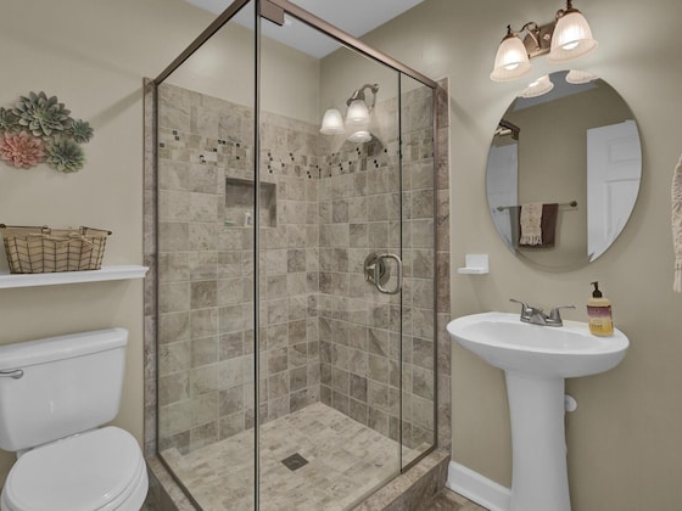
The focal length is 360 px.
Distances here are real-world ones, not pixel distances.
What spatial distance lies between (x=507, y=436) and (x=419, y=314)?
2.35ft

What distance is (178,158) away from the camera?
1802 millimetres

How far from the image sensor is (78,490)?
116cm

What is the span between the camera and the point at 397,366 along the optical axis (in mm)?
1992

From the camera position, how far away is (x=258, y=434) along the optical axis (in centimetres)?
147

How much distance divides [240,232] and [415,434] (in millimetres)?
1442

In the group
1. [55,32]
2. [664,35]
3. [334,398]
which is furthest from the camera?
[334,398]

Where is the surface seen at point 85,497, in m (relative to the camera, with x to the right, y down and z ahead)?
(-0.82, 0.78, 1.14)

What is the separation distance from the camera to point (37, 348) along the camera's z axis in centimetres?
147

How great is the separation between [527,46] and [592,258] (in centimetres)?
101

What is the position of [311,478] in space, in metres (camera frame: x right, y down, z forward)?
(-0.15, 1.14, 1.84)

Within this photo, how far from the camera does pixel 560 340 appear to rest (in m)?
1.51

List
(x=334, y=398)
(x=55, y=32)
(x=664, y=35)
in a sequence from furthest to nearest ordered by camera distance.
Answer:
(x=334, y=398) > (x=55, y=32) > (x=664, y=35)

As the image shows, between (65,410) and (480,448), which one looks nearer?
(65,410)

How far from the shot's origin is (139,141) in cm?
186

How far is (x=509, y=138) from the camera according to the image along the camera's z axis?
1.75 metres

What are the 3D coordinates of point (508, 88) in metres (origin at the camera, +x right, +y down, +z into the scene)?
(0.81, -0.81, 1.76)

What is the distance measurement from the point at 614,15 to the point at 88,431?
2.83 meters

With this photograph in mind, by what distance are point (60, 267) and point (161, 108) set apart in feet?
3.07

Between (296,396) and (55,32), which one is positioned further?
(296,396)

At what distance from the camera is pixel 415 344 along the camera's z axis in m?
2.02

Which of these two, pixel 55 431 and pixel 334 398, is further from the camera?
pixel 334 398

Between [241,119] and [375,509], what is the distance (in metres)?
1.77
